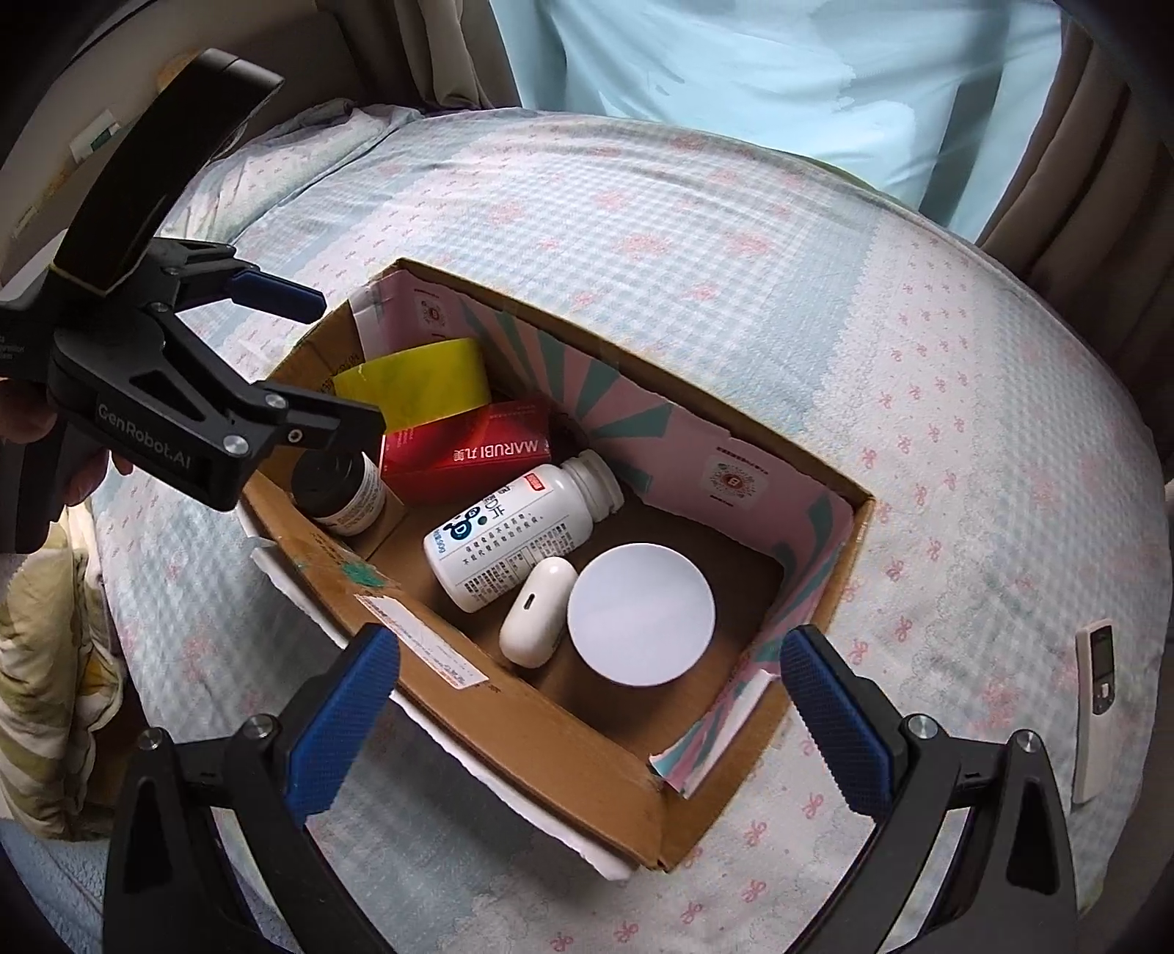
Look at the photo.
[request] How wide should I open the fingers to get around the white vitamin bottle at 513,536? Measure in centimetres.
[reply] 4.4 centimetres, roughly.
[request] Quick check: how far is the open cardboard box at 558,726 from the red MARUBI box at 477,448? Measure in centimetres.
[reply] Somewhere around 15.2 centimetres.
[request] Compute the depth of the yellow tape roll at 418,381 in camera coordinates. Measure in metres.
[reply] I'd estimate 0.226 metres.
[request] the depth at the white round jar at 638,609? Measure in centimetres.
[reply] It's roughly 20.3 centimetres from the lens.
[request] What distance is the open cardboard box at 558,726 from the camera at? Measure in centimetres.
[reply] The camera is 18.3 centimetres from the open cardboard box at 558,726.
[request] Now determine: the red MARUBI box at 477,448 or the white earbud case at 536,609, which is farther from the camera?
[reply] I'd go with the red MARUBI box.
